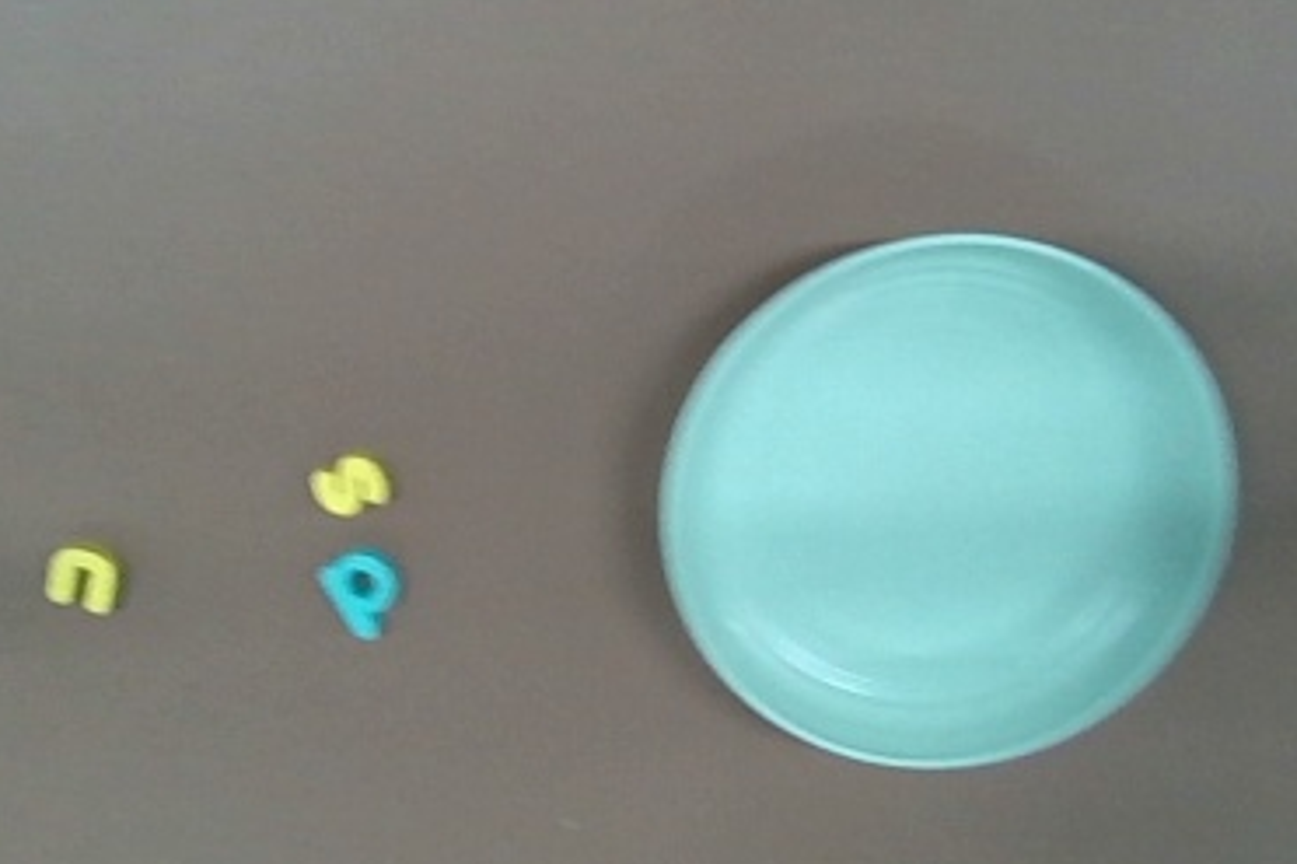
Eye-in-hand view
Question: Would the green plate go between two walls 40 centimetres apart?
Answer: Yep

